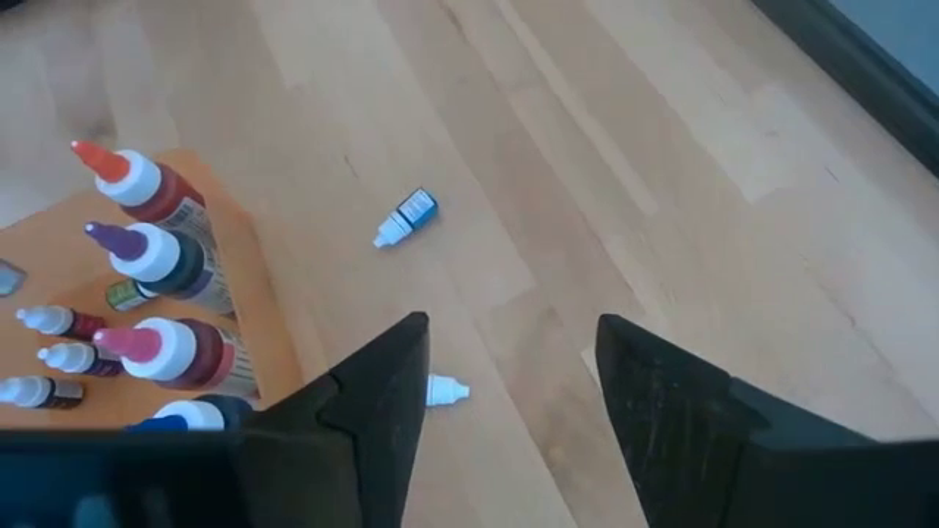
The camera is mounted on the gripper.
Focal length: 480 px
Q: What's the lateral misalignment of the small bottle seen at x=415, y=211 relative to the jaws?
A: I'd say 46 millimeters left.
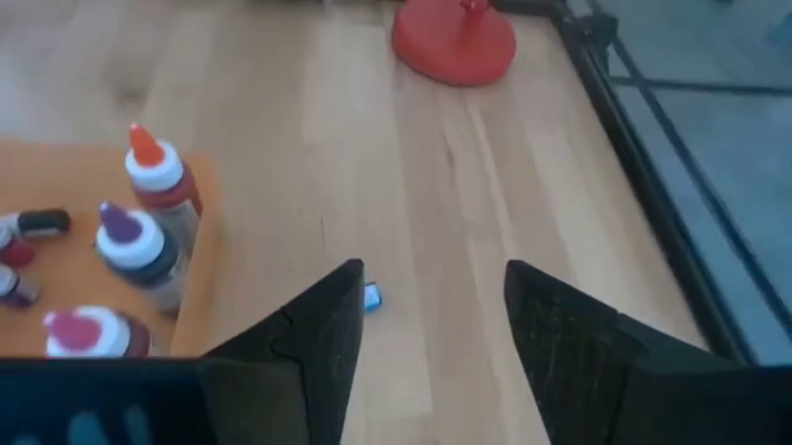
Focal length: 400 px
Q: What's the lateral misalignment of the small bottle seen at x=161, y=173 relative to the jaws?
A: I'd say 144 millimeters left.
